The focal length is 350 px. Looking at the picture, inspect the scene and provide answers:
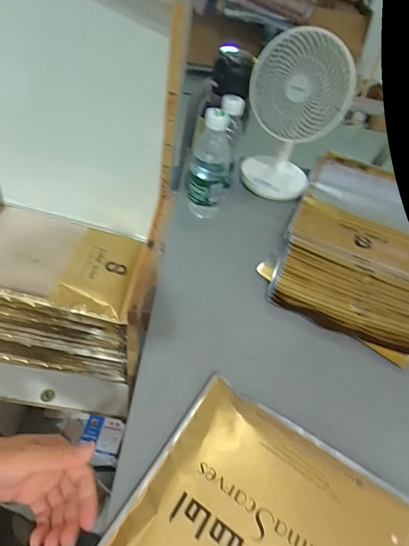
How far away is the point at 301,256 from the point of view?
1.734 ft

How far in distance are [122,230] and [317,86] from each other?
1.566 feet

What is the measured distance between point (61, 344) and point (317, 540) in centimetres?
54.3

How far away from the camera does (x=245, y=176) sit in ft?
2.258

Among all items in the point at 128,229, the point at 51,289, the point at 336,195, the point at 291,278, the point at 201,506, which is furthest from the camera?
the point at 128,229

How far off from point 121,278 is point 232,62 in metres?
0.428

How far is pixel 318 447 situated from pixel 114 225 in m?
0.611

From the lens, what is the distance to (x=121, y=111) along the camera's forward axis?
862 mm

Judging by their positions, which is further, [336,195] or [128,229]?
[128,229]

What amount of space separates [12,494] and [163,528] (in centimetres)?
16.2

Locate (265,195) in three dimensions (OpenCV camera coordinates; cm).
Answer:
(11.8, -15.1, 67.5)

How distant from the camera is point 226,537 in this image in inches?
11.65

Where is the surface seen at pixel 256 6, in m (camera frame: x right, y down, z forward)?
(0.343, -1.744, 2.265)

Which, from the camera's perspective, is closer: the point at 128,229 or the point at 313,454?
the point at 313,454

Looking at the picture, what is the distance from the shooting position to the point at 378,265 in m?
0.554

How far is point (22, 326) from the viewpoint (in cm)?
64.3

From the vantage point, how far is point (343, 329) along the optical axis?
48.1cm

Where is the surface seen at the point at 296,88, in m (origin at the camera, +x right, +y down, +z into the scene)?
(0.148, -0.298, 0.558)

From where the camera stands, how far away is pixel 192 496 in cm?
31.3

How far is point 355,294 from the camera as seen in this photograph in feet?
1.642

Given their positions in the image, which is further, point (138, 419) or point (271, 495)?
point (138, 419)

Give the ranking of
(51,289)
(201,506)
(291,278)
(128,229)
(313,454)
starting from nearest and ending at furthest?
(201,506) < (313,454) < (291,278) < (51,289) < (128,229)

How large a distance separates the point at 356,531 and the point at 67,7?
2.351ft
